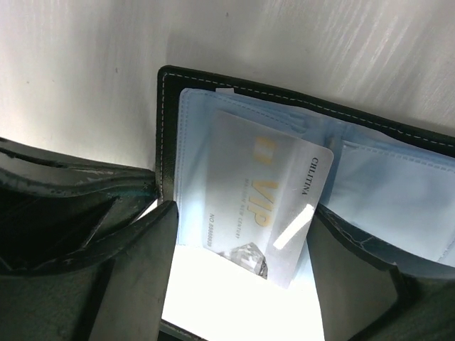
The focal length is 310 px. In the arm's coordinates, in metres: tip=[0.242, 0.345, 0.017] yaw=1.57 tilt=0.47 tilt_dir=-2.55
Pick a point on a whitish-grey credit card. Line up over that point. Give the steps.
Whitish-grey credit card: at (268, 168)
Where the gripper would land: (240, 203)
Offset right in the image ≈ 0.013 m
Offset up in the image ≈ 0.021 m
Image right, in the arm's axes = (cos(yaw), sin(yaw)) = (cos(1.57), sin(1.57)) = (0.001, 1.000)
Image up, in the arm's axes = (-sin(yaw), cos(yaw)) = (-1.000, 0.001)
Move = offset right · image right + offset up · image up = 0.013 · (0.001, 1.000) + 0.021 · (-1.000, 0.001) = (-0.021, 0.013) m
Goal = tip + move = (0.242, 0.345) + (-0.021, 0.013) = (0.221, 0.358) m
Length of the move = √((-0.021)² + 0.013²) = 0.025 m
Lined up already (within 0.02 m)? 0.025 ≥ 0.02, so no
